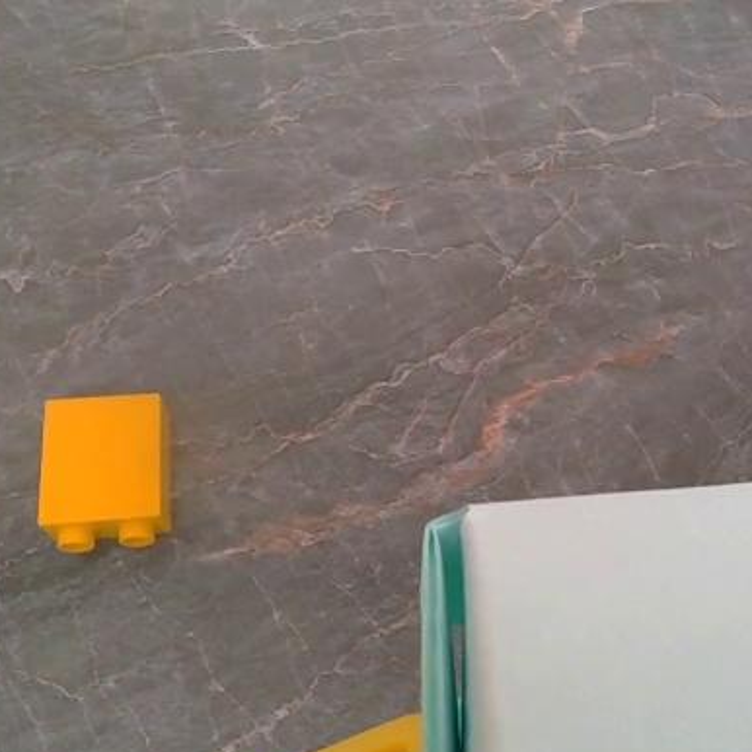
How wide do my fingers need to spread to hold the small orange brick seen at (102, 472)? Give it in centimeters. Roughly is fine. I'd say 3 centimeters.
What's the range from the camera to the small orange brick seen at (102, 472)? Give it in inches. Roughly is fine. That's 8 inches.
